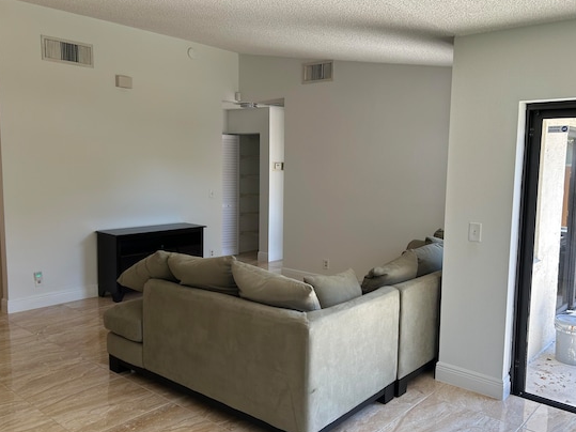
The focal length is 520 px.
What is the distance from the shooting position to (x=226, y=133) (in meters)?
8.47

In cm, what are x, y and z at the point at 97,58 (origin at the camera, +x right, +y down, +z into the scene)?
(-207, -172, 576)

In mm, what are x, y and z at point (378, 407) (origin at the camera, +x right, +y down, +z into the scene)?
(579, 1222, 3270)

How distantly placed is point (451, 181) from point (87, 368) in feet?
9.79

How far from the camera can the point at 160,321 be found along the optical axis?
3.45m

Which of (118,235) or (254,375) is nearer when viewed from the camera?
(254,375)

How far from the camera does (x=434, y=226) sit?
5.60 meters

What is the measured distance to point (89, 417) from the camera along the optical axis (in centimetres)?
316

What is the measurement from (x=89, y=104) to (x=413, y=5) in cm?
404

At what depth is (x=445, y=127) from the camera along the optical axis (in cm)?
544

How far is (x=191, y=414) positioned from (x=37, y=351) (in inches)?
70.7

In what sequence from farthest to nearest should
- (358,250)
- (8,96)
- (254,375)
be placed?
(358,250) > (8,96) > (254,375)

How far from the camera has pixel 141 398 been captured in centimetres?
341

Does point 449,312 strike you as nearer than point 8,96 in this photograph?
Yes

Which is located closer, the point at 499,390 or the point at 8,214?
the point at 499,390

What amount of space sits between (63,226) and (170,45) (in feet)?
8.30

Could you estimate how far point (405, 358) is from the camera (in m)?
3.44

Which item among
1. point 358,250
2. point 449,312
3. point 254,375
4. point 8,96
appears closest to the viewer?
point 254,375

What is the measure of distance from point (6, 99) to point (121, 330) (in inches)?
112

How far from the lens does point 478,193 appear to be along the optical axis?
11.0 ft

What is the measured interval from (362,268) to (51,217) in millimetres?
3520

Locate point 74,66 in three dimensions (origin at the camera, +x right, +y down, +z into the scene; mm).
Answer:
(-2261, -1578, 5596)

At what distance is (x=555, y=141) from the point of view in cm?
333
